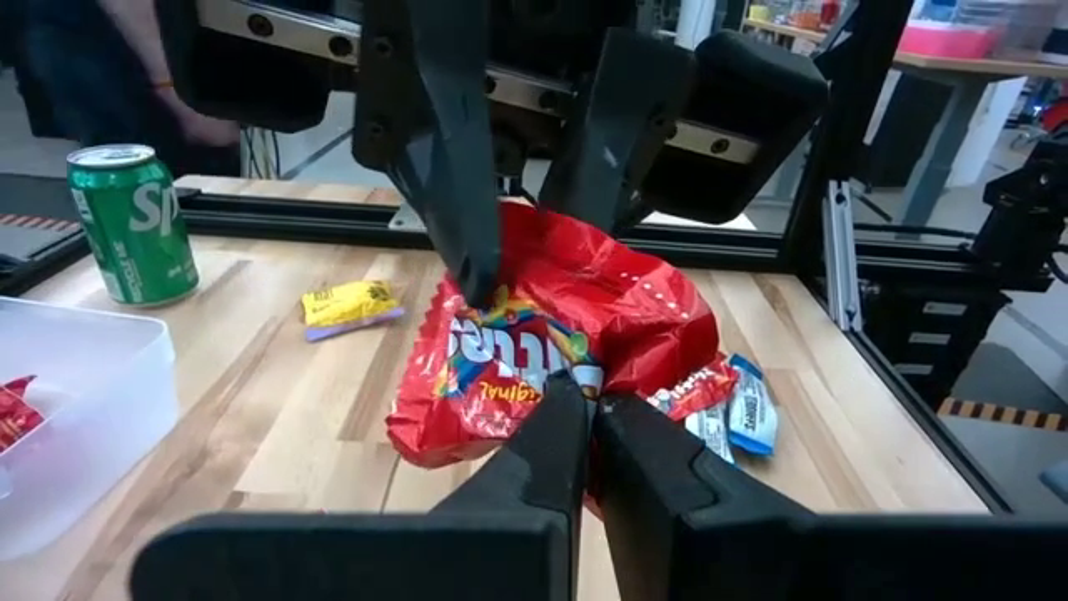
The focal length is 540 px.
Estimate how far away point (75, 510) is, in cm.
27.7
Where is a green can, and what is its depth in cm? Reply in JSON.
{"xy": [136, 224], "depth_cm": 41.0}
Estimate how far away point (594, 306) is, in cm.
10.0
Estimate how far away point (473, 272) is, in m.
0.110
